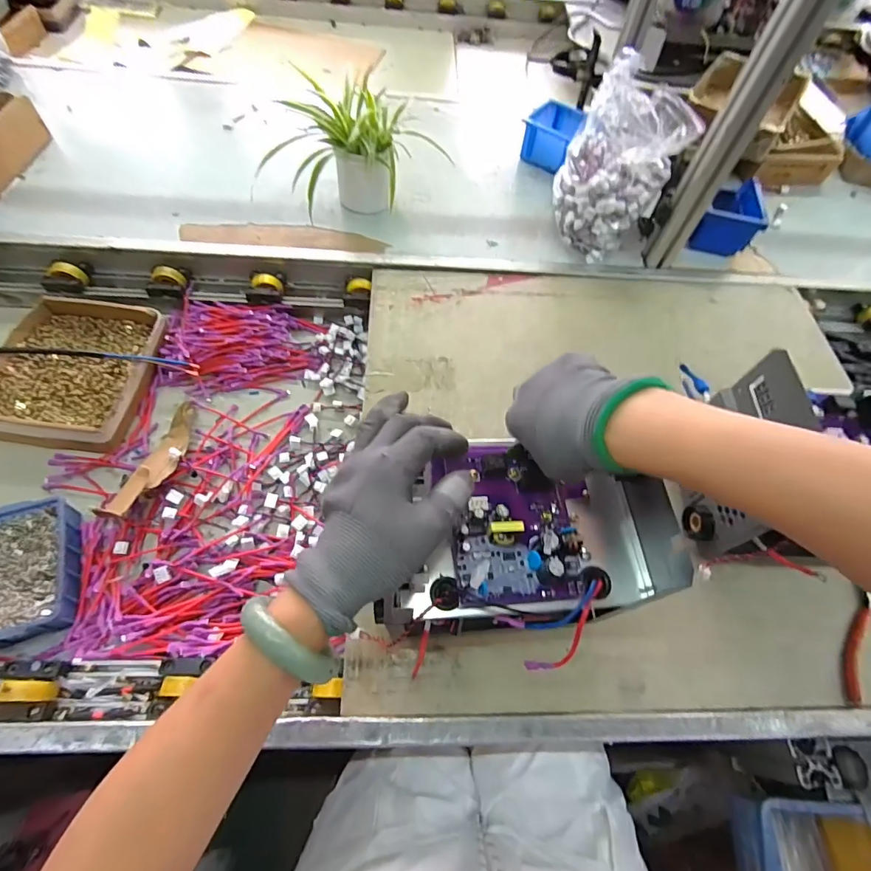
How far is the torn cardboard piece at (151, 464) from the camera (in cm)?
60.5
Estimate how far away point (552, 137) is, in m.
0.855
